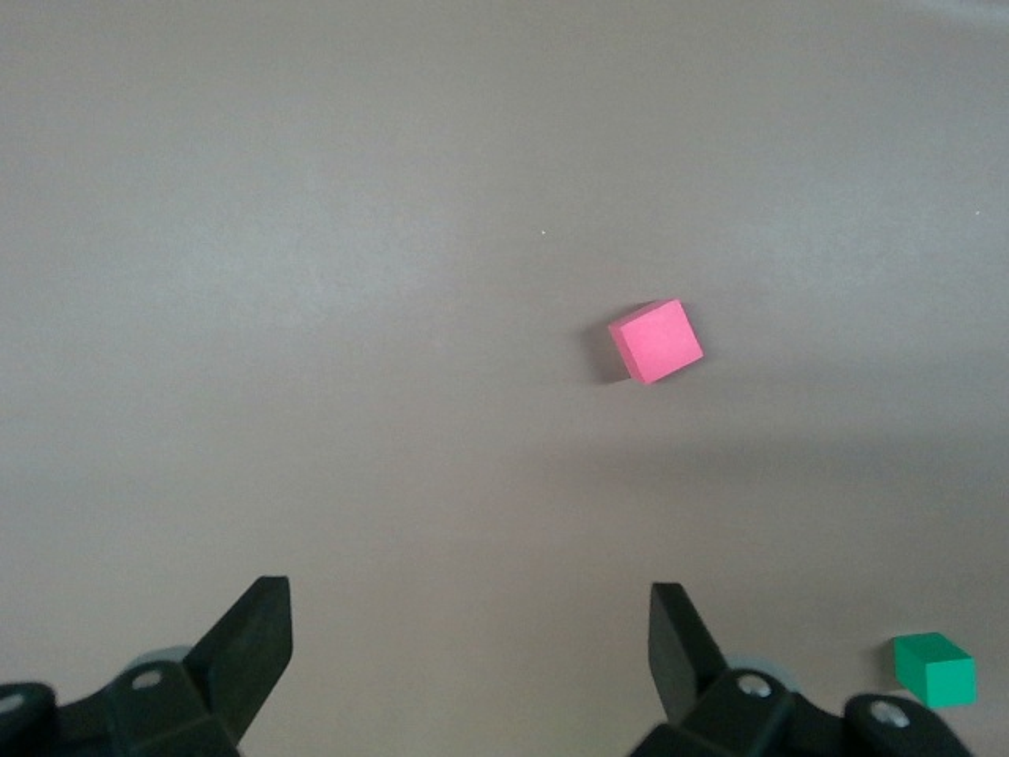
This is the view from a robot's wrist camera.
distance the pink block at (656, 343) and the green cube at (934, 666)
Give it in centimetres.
43.7 centimetres.

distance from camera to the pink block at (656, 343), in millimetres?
555 millimetres.

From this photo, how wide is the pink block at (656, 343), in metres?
0.066 metres.

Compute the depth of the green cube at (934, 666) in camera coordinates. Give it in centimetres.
60.8 centimetres.

